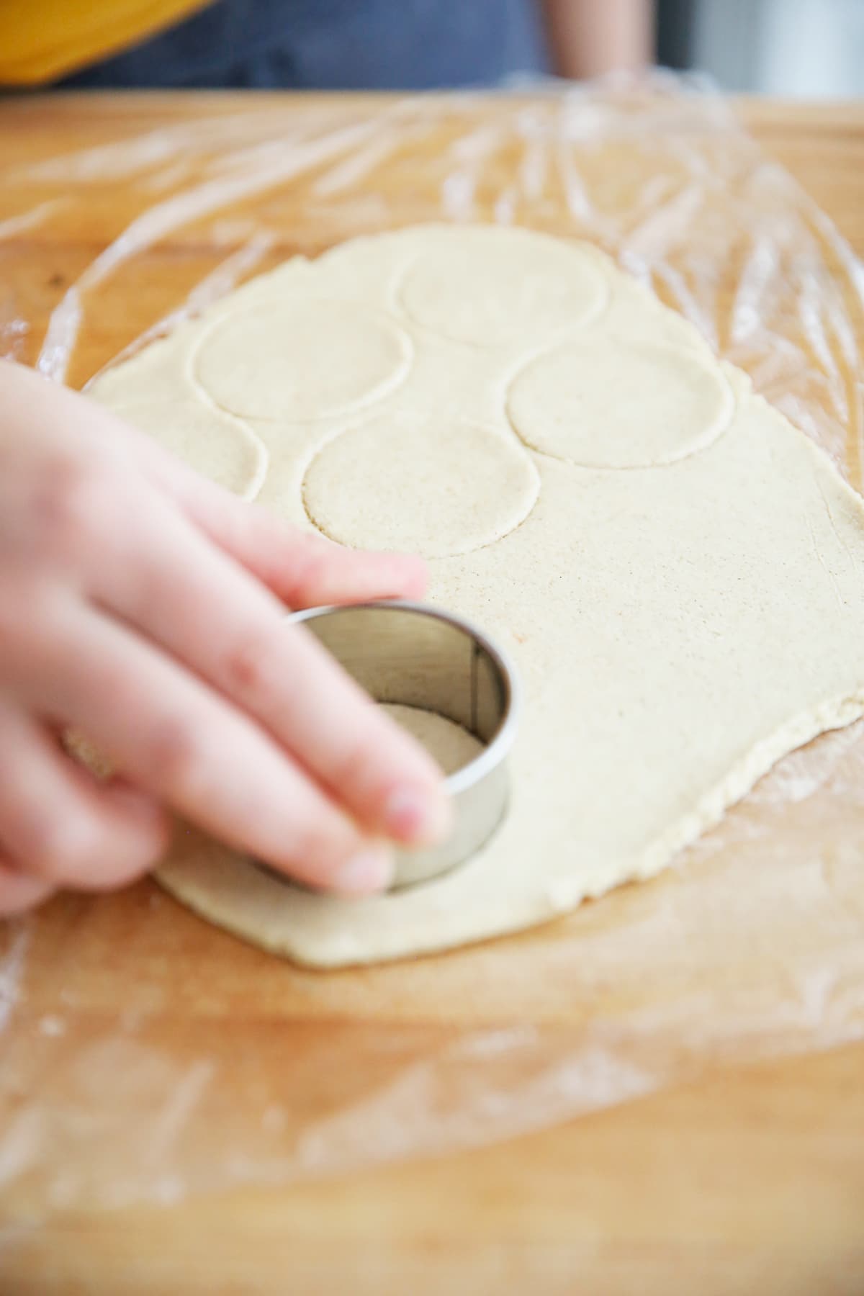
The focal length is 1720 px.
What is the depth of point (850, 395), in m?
0.54
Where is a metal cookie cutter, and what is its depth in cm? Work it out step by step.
Position in the image: (441, 687)
Edge pixels: (389, 602), (489, 835)
Size in the image = √((489 − 389)² + (835 − 602)²) = 254 px
Actual size ≈ 6.0 cm
Distance = focal length × actual size / size in the image = 1720 × 6.0 / 254 = 40.6 cm
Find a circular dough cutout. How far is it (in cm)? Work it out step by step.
Position in the image: (420, 486)
Edge pixels: (303, 489), (539, 484)
Size in the image = √((539 − 303)² + (489 − 484)²) = 236 px
Actual size ≈ 6.8 cm
Distance = focal length × actual size / size in the image = 1720 × 6.8 / 236 = 49.6 cm
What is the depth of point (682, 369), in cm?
53.9
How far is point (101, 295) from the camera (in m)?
0.60
